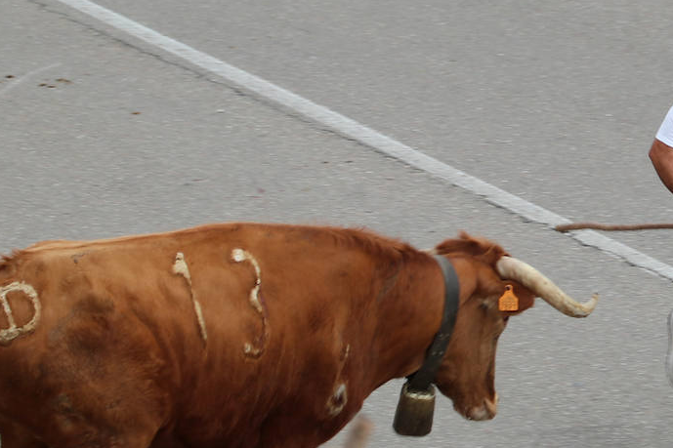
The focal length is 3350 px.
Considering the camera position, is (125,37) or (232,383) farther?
(125,37)

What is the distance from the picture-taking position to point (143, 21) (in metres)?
20.8

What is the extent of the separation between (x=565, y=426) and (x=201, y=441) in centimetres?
267

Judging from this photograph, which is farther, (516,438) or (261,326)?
(516,438)

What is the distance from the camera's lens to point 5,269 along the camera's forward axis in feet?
33.4

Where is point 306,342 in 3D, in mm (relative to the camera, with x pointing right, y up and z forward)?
(-95, -372, 10526)

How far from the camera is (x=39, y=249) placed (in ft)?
34.0

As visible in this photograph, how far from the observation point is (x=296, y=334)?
10488mm

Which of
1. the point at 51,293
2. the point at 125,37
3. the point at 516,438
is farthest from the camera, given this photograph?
the point at 125,37

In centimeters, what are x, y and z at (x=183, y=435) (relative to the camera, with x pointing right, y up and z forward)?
(-49, -67, 1065)

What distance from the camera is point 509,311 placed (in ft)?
37.8

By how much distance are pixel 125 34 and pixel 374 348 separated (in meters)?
9.62

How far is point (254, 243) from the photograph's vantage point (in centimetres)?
1062

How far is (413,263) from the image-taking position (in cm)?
1107

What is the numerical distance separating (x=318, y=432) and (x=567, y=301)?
1.22 metres

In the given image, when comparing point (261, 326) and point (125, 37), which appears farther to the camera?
point (125, 37)

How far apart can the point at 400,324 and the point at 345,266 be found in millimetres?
427

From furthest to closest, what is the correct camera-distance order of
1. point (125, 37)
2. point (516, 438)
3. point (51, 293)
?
point (125, 37) > point (516, 438) > point (51, 293)

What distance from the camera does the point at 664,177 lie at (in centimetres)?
1308

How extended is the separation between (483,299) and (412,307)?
19.1 inches

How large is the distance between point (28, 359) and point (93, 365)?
211mm

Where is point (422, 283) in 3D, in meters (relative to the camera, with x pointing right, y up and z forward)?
(0.29, -0.20, 11.10)

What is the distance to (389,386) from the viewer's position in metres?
13.9
